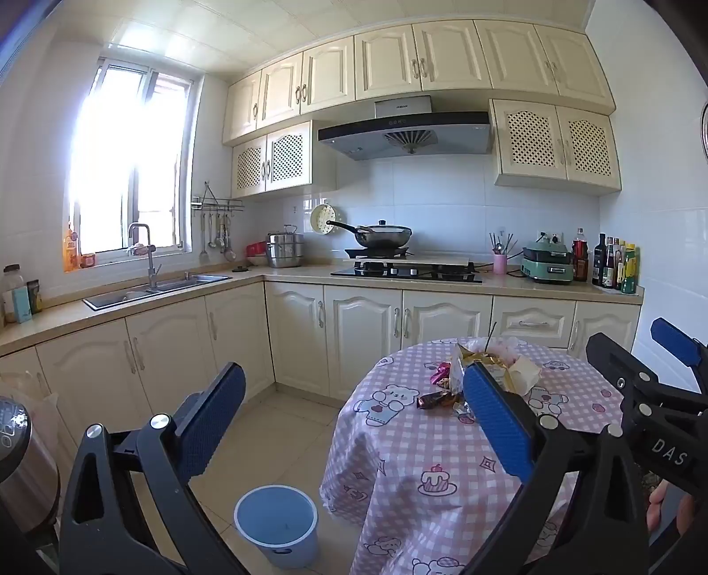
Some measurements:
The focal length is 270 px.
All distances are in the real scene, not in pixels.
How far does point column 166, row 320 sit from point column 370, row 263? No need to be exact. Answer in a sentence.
The real-world distance between point column 370, row 263 and point column 166, row 320 is approximately 4 feet.
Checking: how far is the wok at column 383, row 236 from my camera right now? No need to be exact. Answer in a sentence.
The camera is separated from the wok at column 383, row 236 by 5 feet.
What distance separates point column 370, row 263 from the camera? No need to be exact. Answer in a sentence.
Point column 370, row 263 appears at a camera distance of 5 feet.
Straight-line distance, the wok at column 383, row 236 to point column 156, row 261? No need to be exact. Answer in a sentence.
The real-world distance between the wok at column 383, row 236 and point column 156, row 261 is approximately 5 feet.
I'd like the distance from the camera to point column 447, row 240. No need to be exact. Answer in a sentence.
Point column 447, row 240 is at a depth of 5 feet.
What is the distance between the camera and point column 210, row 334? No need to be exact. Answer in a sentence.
Point column 210, row 334 lies at roughly 4 feet from the camera.
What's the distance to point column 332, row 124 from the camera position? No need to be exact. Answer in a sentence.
From the viewpoint of this photo, point column 332, row 124 is 5 feet away.
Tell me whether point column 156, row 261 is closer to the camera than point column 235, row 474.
no
